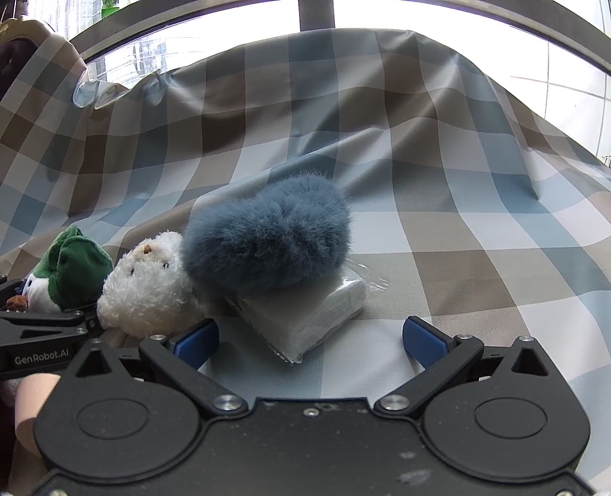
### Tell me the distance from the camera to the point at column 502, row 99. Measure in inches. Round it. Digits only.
13

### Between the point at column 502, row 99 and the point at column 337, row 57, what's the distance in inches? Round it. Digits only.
10

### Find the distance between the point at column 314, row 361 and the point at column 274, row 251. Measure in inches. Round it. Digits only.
2

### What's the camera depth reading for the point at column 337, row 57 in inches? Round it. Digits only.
12

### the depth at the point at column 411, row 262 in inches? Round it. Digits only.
7

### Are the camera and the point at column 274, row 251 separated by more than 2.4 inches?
yes

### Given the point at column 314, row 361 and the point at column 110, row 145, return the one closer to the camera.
point at column 314, row 361

